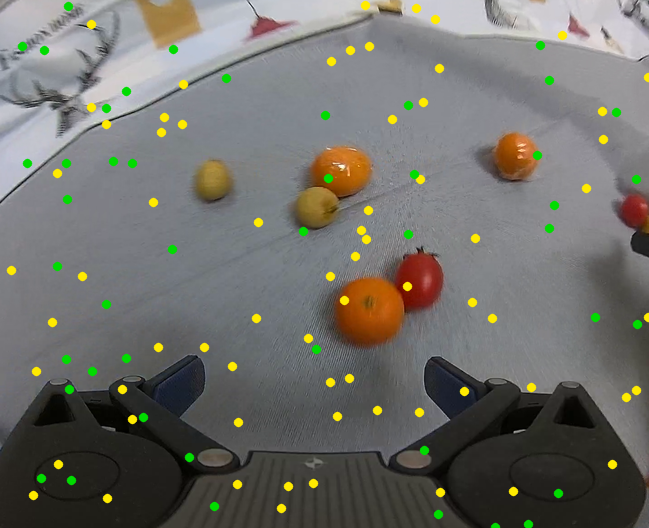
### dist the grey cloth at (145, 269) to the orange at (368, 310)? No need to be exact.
15 centimetres.

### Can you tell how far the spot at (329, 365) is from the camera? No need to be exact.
18 centimetres.

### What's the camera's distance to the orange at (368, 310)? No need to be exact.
17 centimetres.

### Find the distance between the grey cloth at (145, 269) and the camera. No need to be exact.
20 centimetres.

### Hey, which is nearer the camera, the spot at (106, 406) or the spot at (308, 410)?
The spot at (106, 406).

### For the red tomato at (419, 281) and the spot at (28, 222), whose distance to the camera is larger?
The spot at (28, 222).

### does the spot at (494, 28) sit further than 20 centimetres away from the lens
Yes.

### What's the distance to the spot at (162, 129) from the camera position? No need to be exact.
26 centimetres.

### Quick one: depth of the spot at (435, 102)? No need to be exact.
26 centimetres.

